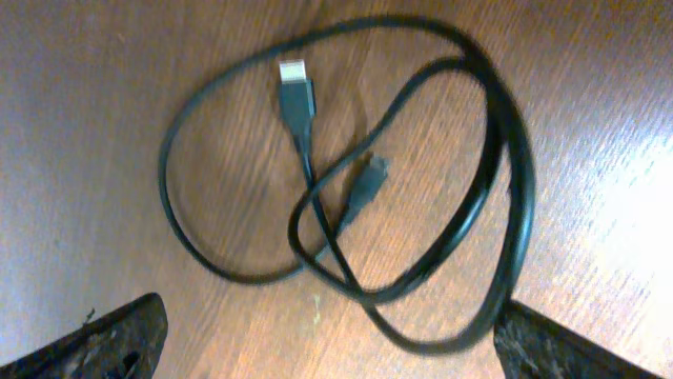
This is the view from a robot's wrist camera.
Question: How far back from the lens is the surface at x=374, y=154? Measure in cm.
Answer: ~20.0 cm.

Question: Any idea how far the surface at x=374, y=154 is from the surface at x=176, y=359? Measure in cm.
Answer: ~23.2 cm.

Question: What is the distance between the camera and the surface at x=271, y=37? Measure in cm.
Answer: ~20.7 cm.

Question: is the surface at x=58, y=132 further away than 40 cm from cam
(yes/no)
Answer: No.

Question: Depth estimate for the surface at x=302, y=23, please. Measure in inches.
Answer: ~7.9 in.

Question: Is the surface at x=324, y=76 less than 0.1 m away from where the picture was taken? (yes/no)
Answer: No.

